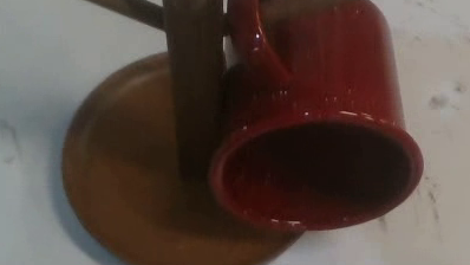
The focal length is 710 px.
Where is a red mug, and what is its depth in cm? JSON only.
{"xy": [318, 154], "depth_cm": 37.8}
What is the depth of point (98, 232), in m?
0.372
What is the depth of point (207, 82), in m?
0.320
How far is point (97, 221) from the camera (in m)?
0.374
